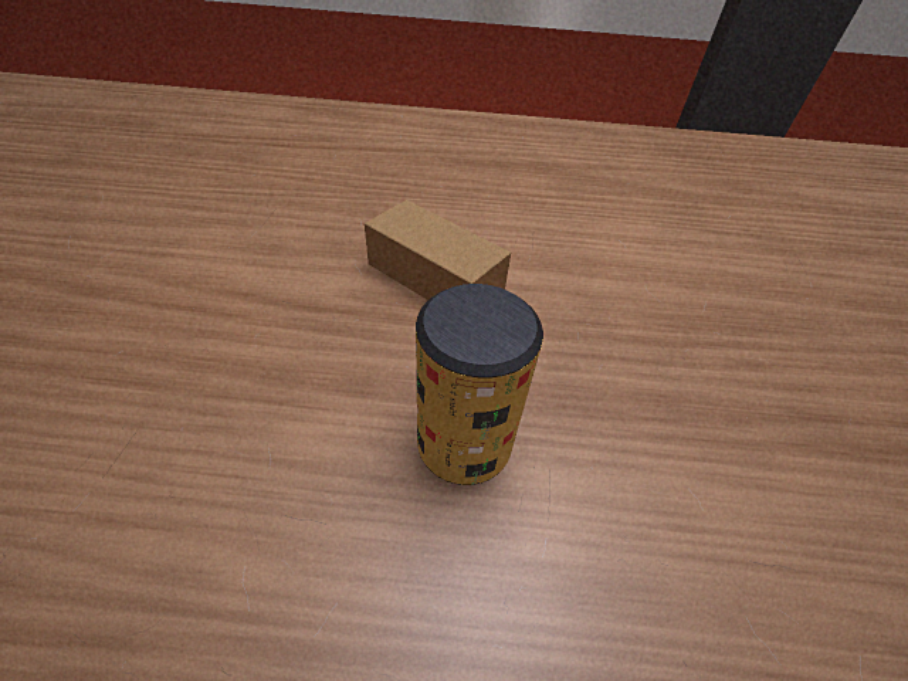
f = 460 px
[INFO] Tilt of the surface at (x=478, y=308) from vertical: 90°
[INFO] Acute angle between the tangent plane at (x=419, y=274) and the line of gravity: 0°
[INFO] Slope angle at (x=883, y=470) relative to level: 0°
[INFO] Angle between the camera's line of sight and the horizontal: 47°
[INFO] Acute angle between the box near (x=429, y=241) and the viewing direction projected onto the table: 54°
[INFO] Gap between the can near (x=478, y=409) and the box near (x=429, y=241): 8.4 cm
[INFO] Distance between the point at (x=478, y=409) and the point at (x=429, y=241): 21.0 cm
